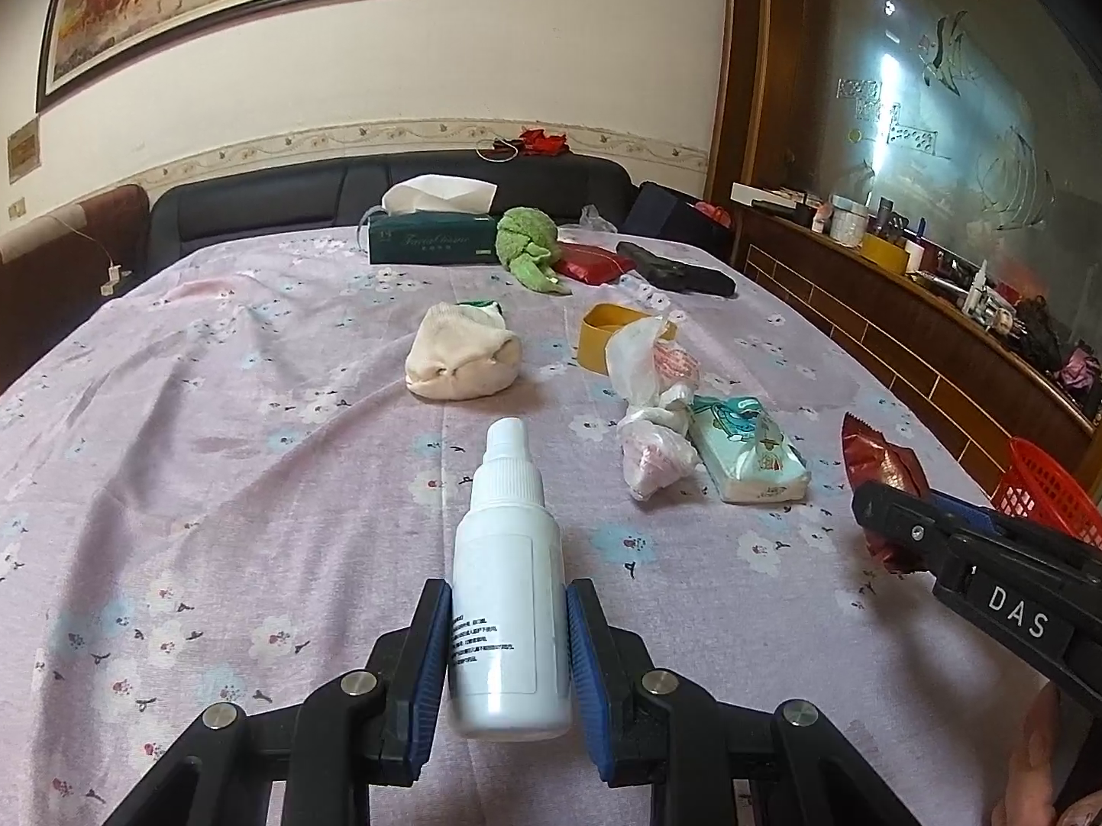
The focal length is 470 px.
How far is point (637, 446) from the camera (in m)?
0.202
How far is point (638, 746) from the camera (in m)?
0.066
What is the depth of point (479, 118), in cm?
132.7
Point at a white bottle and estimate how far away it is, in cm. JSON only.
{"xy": [510, 682], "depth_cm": 9.0}
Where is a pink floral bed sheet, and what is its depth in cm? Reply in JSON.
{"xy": [217, 492], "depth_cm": 18.9}
